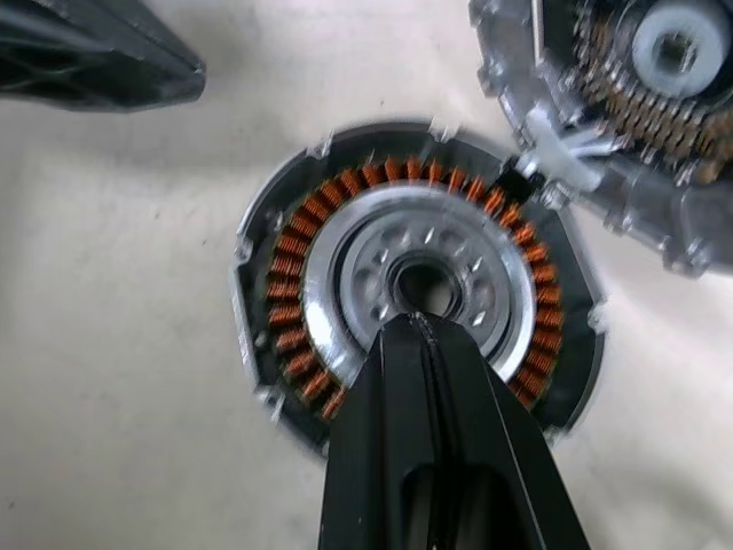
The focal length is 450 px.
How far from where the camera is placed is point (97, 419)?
0.114 meters

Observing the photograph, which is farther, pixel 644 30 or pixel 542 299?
pixel 542 299

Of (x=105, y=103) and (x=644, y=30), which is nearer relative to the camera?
(x=644, y=30)

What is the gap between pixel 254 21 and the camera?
16.0cm

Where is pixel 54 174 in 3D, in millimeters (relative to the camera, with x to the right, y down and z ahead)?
(-91, -30, 130)

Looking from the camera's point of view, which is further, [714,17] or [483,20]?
[483,20]

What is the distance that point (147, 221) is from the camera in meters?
0.131

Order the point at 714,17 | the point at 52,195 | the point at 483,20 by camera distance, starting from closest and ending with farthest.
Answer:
the point at 714,17 → the point at 483,20 → the point at 52,195

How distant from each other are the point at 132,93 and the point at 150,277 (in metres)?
0.048

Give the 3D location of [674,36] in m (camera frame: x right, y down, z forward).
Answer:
(0.055, -0.044, 0.081)

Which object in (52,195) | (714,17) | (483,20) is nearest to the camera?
(714,17)

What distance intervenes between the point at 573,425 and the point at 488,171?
7.1 cm

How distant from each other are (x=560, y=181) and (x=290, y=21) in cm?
11.3

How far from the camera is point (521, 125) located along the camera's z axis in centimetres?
11.6

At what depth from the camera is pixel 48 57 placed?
0.095 m

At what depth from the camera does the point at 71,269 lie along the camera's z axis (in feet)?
0.405

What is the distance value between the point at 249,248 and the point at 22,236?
0.069 metres

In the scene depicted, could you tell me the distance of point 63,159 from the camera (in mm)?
132

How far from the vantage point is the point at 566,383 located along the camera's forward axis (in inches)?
4.56

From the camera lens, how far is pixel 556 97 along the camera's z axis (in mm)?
105

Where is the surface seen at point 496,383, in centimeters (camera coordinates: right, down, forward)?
(2.0, 1.6, 7.0)

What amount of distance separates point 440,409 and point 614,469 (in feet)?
0.338

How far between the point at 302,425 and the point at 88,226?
0.085 meters
